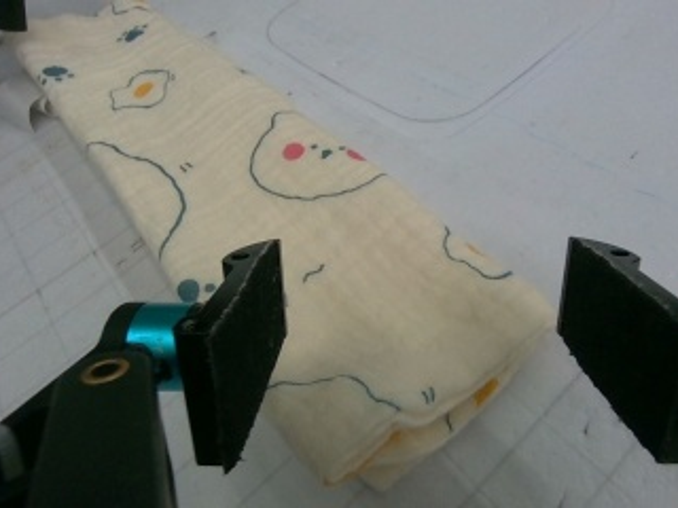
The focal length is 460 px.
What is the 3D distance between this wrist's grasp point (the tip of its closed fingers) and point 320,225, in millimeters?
42

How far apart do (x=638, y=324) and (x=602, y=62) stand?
0.520ft

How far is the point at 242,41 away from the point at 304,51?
0.042m

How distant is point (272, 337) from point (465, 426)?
0.062 m

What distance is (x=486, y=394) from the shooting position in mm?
114

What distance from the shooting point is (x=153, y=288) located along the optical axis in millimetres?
170

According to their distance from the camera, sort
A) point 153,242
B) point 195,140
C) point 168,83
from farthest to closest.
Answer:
point 168,83 → point 195,140 → point 153,242

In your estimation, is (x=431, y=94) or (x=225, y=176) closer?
(x=225, y=176)

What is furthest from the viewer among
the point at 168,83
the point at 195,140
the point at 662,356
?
the point at 168,83

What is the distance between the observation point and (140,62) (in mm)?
225

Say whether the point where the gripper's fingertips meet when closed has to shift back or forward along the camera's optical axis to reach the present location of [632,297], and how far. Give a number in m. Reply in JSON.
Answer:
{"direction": "back", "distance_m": 0.039}

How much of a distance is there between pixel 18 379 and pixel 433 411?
14.1 cm

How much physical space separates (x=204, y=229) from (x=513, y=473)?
0.371ft

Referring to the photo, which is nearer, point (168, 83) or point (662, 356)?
point (662, 356)

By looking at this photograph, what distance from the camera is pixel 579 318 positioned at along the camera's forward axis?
8.7 cm

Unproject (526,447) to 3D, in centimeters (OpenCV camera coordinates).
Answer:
(4.8, 4.9, 11.3)

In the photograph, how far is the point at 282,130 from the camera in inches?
6.60

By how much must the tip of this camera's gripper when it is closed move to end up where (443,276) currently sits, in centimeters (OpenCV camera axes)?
(1.1, 0.0, 1.3)

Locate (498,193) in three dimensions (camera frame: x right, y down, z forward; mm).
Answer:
(56, -21, 159)

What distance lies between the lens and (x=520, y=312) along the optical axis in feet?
0.376

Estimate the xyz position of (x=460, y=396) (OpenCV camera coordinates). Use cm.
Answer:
(2.8, 3.3, 10.6)

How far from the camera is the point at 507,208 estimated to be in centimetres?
15.4

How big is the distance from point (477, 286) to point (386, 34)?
161 millimetres

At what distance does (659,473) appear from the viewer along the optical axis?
0.103 m

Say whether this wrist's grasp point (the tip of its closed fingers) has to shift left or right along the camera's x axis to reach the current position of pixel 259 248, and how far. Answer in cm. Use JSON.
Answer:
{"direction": "left", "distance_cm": 3.3}

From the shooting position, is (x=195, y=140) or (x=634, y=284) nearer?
(x=634, y=284)

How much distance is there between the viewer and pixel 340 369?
10.9 cm
